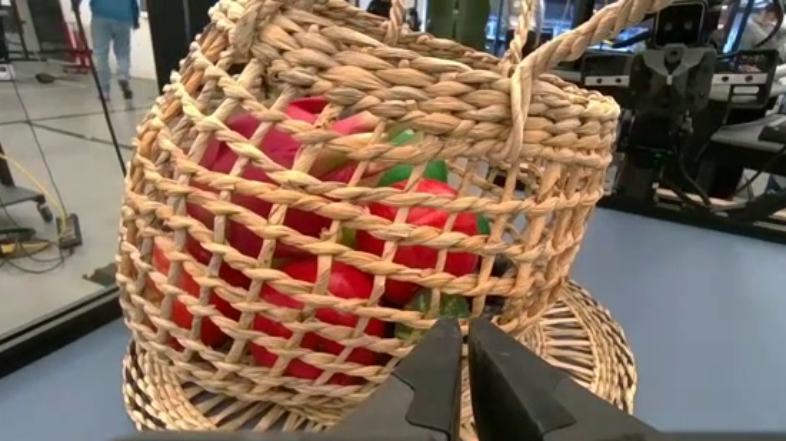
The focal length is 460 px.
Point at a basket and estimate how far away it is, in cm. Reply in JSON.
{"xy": [285, 251], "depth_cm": 22.6}
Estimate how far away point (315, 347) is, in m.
0.248
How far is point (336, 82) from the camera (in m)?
0.211
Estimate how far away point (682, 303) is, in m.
0.464
